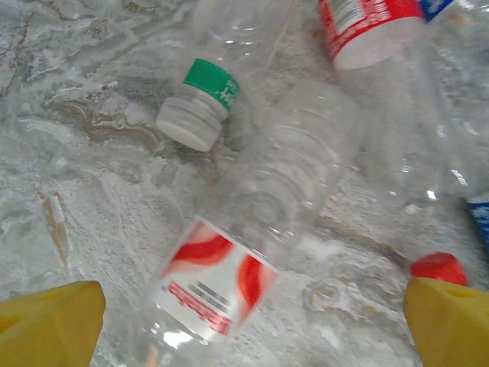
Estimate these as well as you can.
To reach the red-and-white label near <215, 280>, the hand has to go left.
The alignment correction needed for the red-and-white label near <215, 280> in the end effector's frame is 0.019 m to the left and 0.038 m down.
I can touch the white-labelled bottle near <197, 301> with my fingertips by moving 0.027 m to the left, 0.046 m down and 0.040 m forward.
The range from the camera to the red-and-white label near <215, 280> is 0.151 m.
